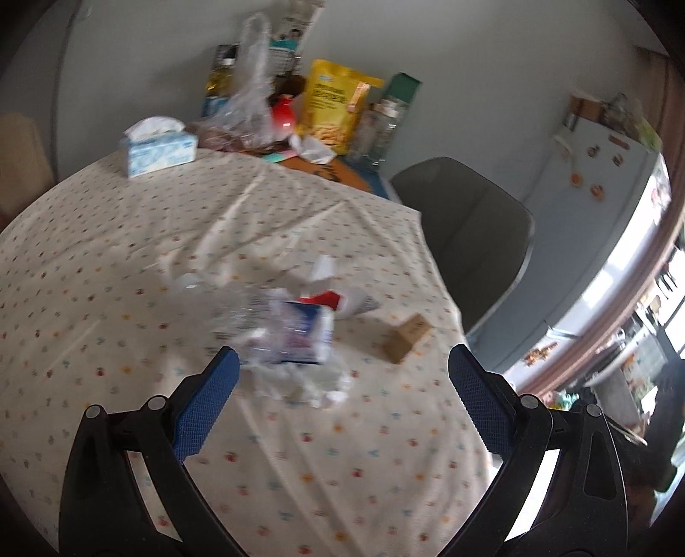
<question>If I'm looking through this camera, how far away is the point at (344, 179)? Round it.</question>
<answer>24 in</answer>
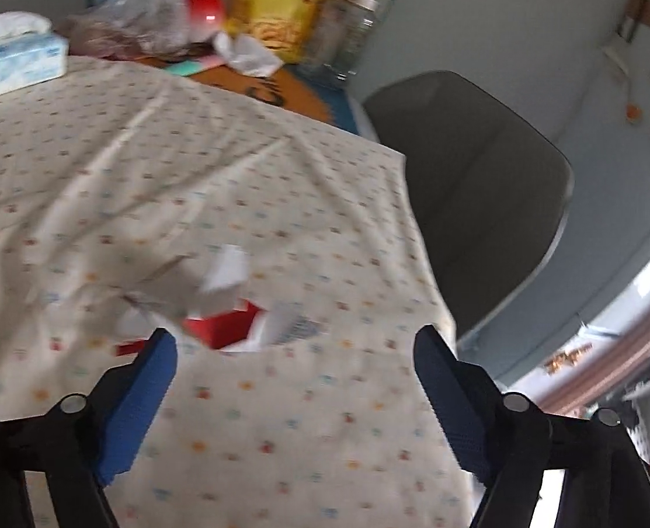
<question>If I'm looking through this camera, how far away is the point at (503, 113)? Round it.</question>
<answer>25 in</answer>
